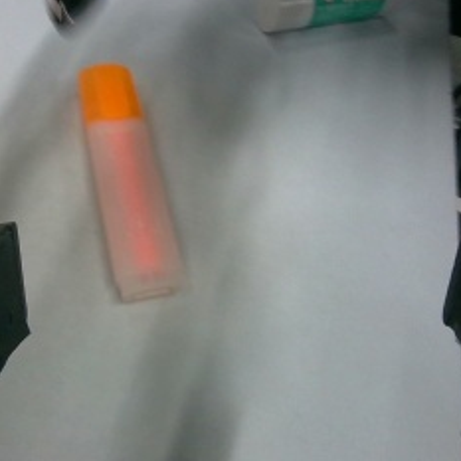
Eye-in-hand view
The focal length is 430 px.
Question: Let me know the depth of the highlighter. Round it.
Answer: ~18 centimeters

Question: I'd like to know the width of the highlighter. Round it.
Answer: ~3 centimeters

